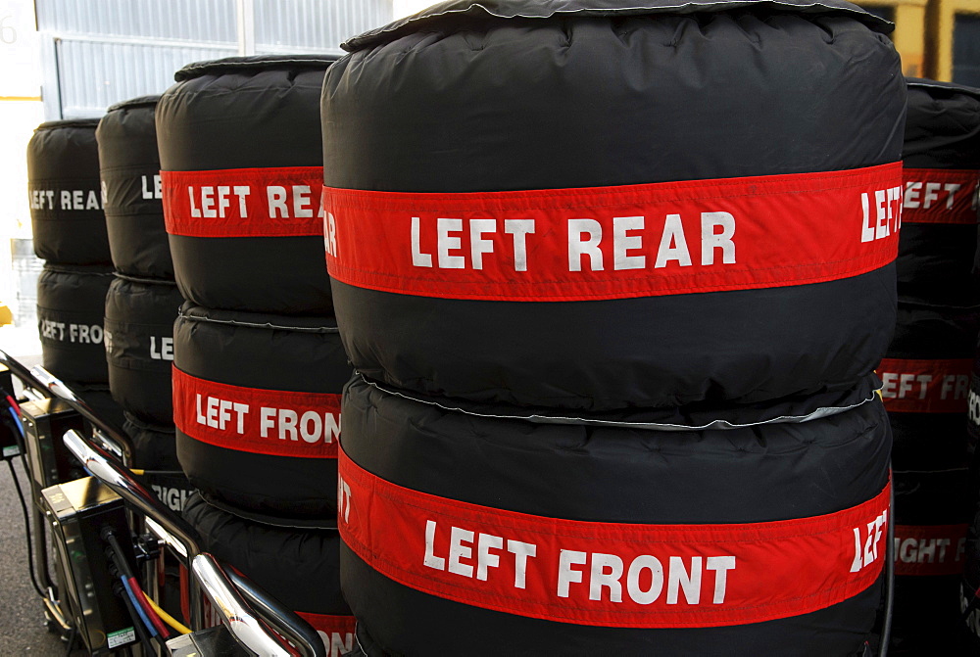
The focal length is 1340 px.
Q1. Find the distance between the black electrical control box at <50, 441> and the camera. Roughly is fine. Say it as you would aloud.
A1. two hundred seventy-four centimetres

Q2. quick check: the red band on tire warmer at <616, 237> or the tire stack at <140, 293> closer to cam?
A2. the red band on tire warmer

Q3. does point <628, 383> sit closer to the lens than the black cable at <26, 530> does
(Y/N)
A3. Y

Q4. Tell me the distance from the camera to point <813, 98>. Roughly is fine. Say it as you would aloud.
A4. one hundred eighty-six centimetres

Q5. how far apart the red band on tire warmer at <616, 237> and the black electrical control box at <50, 441>
Roughly is fine. Say it as you would aloud.
A5. one hundred forty-four centimetres

Q6. is point <449, 148> closer than 300 centimetres to the camera
(Y/N)
A6. Y

Q7. Tell me the distance from the viewpoint to point <761, 55>. Roughly is fine. Say it as you would aloud.
A7. one hundred eighty-four centimetres

